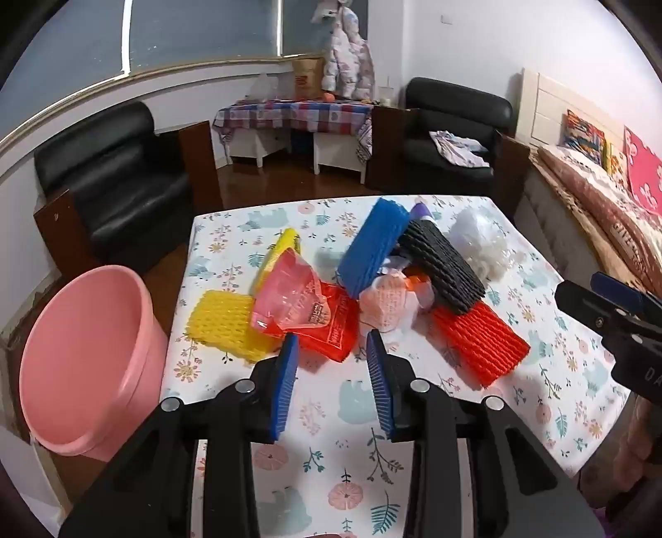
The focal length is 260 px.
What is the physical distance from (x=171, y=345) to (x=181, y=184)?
102.4 cm

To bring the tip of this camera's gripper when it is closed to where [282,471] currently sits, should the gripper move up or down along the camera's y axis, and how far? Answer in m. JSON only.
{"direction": "down", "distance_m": 0.097}

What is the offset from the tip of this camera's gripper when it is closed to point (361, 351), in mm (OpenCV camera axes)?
(25, 31, 76)

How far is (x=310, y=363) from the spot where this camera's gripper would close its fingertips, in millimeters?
79

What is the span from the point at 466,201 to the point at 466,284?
0.267 metres

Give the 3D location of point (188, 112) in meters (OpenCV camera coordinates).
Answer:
(-1.059, -1.184, 1.382)

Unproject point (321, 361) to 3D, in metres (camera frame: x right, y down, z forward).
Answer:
(-0.009, 0.072, 0.199)

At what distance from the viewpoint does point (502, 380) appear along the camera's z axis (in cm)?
17.5

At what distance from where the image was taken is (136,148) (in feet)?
3.189

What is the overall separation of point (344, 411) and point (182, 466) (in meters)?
0.141

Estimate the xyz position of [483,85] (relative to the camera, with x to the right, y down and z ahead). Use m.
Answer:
(1.116, -1.386, 1.252)

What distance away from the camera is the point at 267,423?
2.55 inches

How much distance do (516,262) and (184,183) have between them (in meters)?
1.198

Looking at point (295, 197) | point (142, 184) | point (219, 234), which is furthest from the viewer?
point (295, 197)

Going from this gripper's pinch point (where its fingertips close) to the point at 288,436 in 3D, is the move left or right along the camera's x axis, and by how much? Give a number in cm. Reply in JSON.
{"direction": "left", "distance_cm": 3.0}

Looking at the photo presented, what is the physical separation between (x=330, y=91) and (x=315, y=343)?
1834mm

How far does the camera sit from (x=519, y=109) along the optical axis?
3.771 ft

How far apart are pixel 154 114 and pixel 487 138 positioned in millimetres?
2228

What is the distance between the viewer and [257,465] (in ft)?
0.431

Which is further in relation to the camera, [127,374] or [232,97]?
[232,97]

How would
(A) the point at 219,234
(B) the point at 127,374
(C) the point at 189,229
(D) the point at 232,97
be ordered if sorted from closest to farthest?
(B) the point at 127,374, (A) the point at 219,234, (C) the point at 189,229, (D) the point at 232,97

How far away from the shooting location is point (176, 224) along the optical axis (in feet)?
3.314

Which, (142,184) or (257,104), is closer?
(142,184)

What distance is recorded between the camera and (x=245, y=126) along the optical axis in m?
1.633

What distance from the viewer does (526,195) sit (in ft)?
3.274

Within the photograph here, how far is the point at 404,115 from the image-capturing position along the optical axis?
1145 mm

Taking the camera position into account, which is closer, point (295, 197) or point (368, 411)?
point (368, 411)
